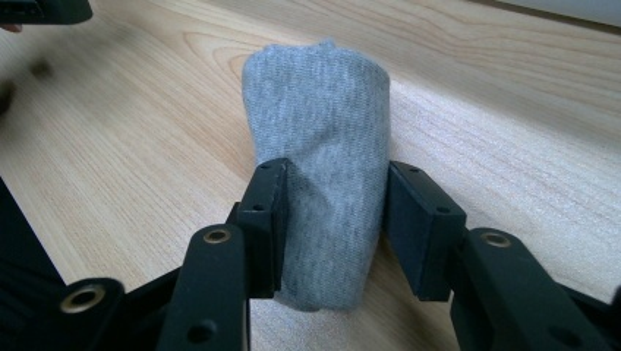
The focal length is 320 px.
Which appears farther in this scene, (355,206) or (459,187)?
(459,187)

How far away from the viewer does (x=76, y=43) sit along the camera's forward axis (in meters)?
0.228

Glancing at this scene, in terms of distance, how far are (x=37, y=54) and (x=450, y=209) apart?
1.015 ft

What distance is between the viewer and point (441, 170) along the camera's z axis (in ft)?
0.379

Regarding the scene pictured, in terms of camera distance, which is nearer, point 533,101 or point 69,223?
point 533,101

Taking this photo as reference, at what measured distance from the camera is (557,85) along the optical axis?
0.113 meters

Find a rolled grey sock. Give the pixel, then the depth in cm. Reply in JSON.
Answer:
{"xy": [322, 108], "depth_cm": 8.4}

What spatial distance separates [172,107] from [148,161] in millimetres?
32

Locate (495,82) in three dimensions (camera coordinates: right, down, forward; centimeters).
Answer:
(7.1, -3.5, 12.0)

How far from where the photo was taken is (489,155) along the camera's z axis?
112 mm

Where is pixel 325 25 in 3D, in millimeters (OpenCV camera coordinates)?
(8, -74, 157)

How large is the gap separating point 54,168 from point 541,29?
25.3cm

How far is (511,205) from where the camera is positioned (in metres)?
0.104

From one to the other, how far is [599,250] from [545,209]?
0.017m

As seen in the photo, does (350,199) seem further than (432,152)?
No

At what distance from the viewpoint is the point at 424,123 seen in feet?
0.406

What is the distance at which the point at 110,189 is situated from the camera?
165mm

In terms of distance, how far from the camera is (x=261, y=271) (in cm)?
7.1
